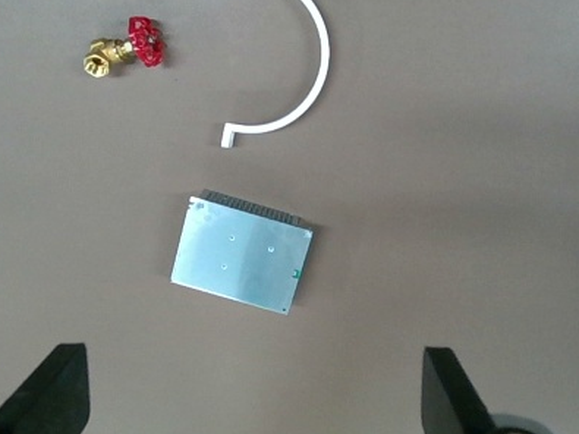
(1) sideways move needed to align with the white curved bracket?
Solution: Left: 0.049 metres
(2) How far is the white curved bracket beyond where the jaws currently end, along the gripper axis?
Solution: 0.418 metres
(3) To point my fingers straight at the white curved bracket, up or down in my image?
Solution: Up
